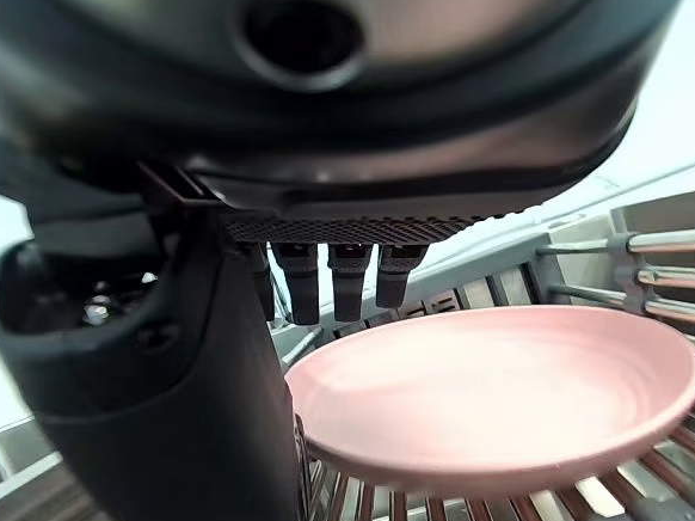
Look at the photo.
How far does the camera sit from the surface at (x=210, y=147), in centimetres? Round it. 5 cm
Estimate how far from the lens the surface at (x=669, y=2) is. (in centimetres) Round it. 5 cm
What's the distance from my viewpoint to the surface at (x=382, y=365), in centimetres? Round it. 23 cm
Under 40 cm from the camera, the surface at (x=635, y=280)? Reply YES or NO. YES
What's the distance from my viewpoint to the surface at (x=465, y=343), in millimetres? 236 mm
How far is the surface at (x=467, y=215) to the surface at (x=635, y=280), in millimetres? 233 mm
